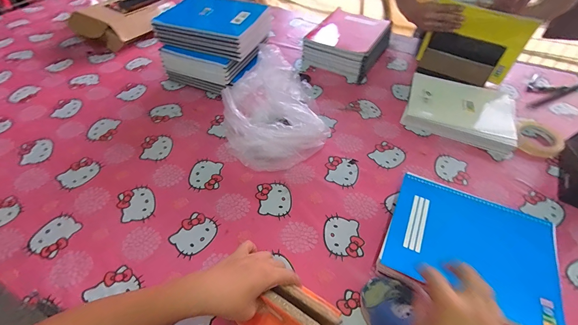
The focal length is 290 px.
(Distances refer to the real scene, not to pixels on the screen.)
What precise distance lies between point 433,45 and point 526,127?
1.146 ft

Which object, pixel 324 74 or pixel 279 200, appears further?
pixel 324 74

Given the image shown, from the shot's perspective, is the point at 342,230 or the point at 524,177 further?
the point at 524,177

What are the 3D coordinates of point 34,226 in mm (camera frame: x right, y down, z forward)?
(-484, 121, 542)

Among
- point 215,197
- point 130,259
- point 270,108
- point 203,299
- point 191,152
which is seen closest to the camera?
point 203,299

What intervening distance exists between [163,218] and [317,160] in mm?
346

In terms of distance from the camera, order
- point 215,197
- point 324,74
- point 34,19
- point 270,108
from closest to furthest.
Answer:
1. point 215,197
2. point 270,108
3. point 324,74
4. point 34,19

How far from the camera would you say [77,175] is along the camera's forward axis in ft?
2.06

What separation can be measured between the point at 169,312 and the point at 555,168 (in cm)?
82.0

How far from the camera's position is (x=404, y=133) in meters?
0.73

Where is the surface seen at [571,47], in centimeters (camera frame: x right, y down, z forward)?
(134.4, -54.6, 135.8)

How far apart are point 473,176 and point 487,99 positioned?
27.4 cm

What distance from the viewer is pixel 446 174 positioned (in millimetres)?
640

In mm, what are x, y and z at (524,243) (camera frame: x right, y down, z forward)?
(390, 134, 471)

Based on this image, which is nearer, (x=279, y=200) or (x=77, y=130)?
(x=279, y=200)

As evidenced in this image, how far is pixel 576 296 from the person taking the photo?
1.554 ft

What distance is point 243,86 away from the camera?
717 mm

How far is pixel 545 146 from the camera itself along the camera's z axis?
0.69 metres

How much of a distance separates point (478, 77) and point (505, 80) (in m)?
0.09

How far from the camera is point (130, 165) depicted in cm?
65.3

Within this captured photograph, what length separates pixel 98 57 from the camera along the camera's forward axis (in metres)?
0.96

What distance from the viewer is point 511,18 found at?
29.19 inches

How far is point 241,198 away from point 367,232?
0.26 metres
